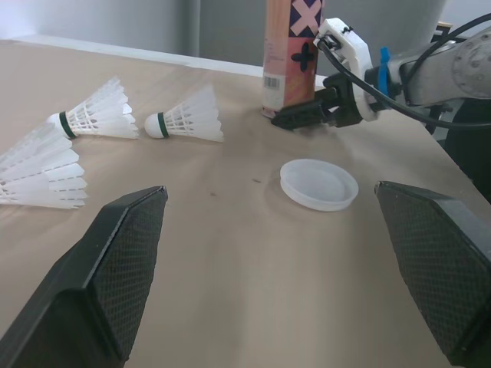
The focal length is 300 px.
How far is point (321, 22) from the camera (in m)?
0.34
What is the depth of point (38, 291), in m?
0.06
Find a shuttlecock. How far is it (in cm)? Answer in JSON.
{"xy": [193, 118], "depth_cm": 30.6}
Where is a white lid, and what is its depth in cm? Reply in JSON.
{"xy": [317, 184], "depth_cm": 28.4}
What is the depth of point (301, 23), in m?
0.33
